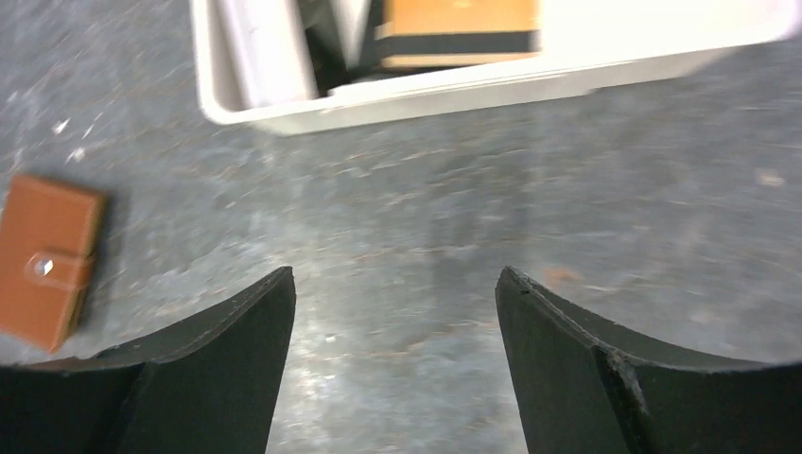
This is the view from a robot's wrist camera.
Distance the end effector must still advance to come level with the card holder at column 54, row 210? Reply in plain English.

Measured along the approach axis, the fingertips are short of the card holder at column 54, row 210 by 9 centimeters.

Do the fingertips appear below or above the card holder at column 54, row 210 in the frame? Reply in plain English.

The fingertips appear below the card holder at column 54, row 210 in the frame.

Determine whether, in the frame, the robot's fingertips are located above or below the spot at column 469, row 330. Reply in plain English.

In the frame, the robot's fingertips are above the spot at column 469, row 330.

